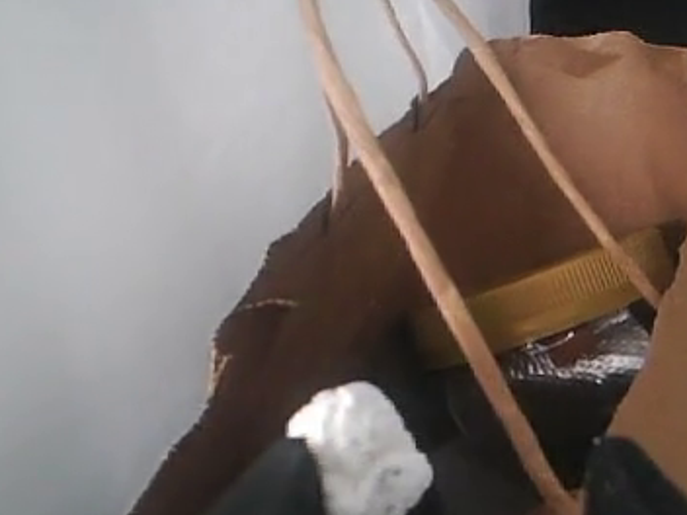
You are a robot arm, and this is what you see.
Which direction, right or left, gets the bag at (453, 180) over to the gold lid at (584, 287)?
Right
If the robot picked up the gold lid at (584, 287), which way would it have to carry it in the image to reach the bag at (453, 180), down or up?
Up
